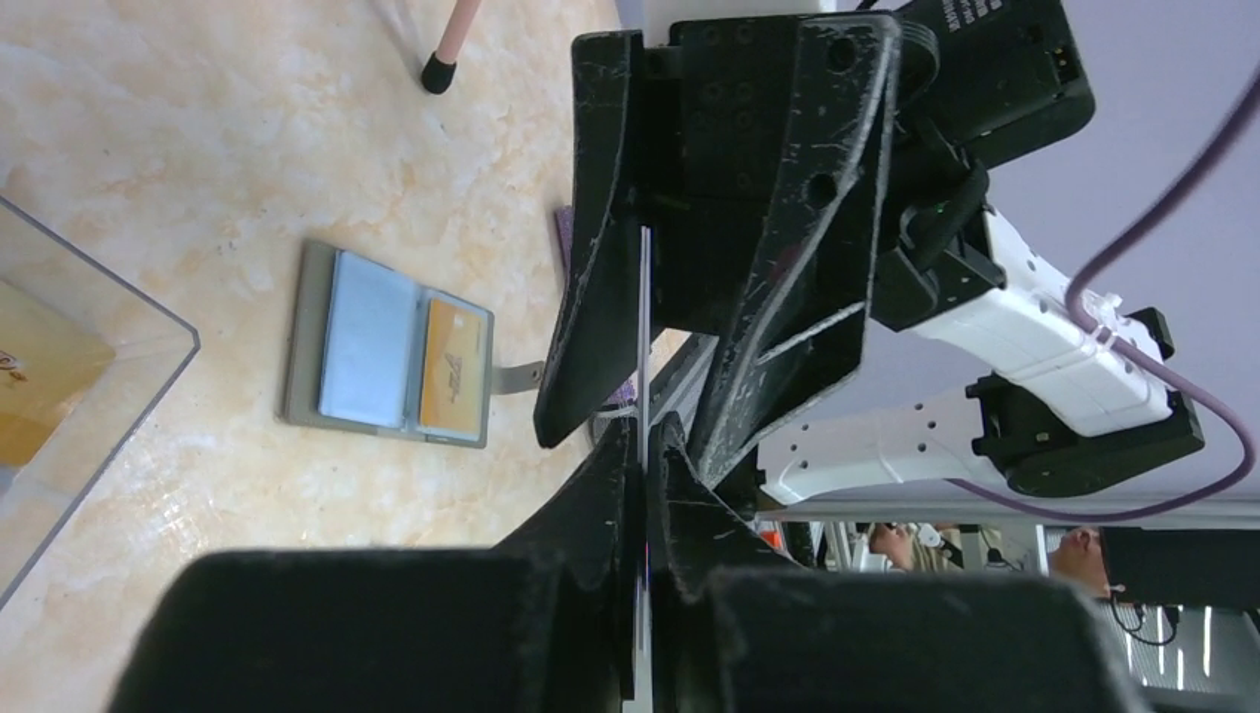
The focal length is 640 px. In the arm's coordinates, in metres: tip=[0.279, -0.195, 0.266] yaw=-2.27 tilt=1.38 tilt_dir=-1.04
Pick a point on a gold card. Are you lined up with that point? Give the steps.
Gold card: at (452, 385)
Where the gripper would land if lowered straight down: (115, 491)
Error right in the picture ≈ 0.176 m
Error up in the picture ≈ 0.088 m
Picture right, in the arm's axes = (cos(yaw), sin(yaw)) = (cos(-2.27), sin(-2.27)) = (-0.644, -0.765)
Picture up, in the arm's axes = (-sin(yaw), cos(yaw)) = (0.765, -0.644)
Move = error right × picture right + error up × picture up = 0.176 × (-0.644, -0.765) + 0.088 × (0.765, -0.644) = (-0.046, -0.191) m
Target = tip + move = (0.279, -0.195) + (-0.046, -0.191) = (0.233, -0.386) m
Distance to move = √((-0.046)² + (-0.191)²) = 0.196 m
Lined up (within 0.02 m)? 0.196 ≥ 0.02, so no
